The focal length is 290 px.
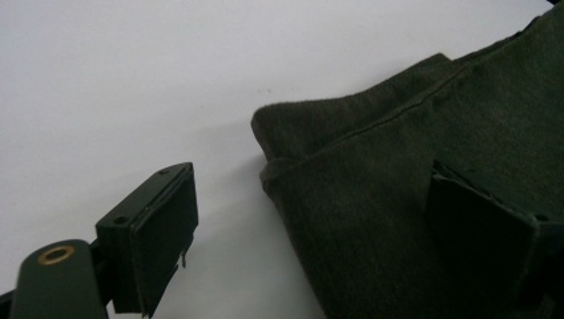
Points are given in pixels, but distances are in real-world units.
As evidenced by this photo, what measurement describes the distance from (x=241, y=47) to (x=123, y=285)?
160mm

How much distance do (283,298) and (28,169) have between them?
0.376 feet

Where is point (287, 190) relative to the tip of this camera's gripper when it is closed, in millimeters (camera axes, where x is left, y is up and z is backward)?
(8, -3, 15)

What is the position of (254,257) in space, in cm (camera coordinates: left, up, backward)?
(1.1, -3.9, -11.5)

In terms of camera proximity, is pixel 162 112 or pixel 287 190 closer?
pixel 287 190

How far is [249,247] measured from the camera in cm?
11.6

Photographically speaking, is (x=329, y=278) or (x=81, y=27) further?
(x=81, y=27)

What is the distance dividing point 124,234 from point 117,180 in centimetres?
7.0

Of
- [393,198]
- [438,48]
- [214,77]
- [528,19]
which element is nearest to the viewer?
[393,198]

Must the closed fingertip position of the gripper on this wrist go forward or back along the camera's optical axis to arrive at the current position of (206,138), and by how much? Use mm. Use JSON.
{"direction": "forward", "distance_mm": 28}

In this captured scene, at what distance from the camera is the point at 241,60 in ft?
0.591

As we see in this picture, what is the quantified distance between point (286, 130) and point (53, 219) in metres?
0.097

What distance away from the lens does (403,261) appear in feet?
0.311

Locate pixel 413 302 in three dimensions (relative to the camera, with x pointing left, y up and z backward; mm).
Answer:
(-41, -44, -89)

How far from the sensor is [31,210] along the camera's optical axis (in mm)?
108

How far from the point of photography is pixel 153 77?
0.157 m

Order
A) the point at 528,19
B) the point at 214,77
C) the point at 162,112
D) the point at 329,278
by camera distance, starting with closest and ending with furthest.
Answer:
the point at 329,278 → the point at 162,112 → the point at 214,77 → the point at 528,19

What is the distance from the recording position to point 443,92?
16.6cm

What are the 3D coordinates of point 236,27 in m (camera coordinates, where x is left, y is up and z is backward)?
(0.032, 0.092, -0.199)

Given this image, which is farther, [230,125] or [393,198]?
[230,125]

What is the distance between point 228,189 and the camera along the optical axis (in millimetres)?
129

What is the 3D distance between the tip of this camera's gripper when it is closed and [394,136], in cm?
5.4

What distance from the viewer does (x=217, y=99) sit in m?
0.158

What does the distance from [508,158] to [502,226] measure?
0.105m

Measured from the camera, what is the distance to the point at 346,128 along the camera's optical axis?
0.147 metres

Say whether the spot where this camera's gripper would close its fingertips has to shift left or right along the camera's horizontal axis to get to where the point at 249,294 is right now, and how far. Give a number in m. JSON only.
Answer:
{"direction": "left", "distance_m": 0.022}
